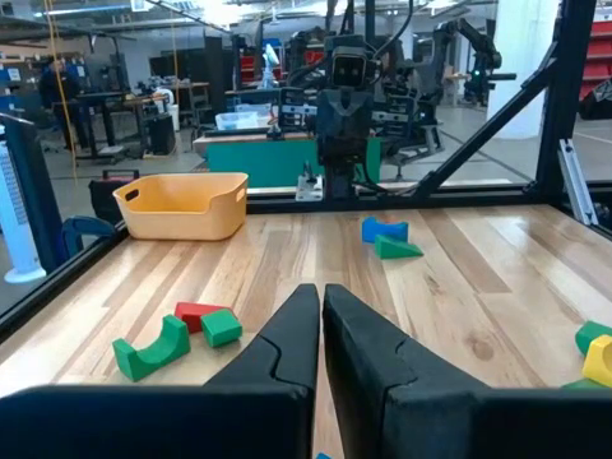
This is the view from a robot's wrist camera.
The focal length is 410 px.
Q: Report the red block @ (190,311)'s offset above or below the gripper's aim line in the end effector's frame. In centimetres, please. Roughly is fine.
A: 16 down
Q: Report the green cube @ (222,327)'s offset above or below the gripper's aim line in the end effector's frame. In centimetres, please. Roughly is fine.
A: 16 down
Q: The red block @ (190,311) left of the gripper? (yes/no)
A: Yes
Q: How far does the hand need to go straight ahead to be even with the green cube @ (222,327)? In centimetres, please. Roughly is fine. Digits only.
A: 24
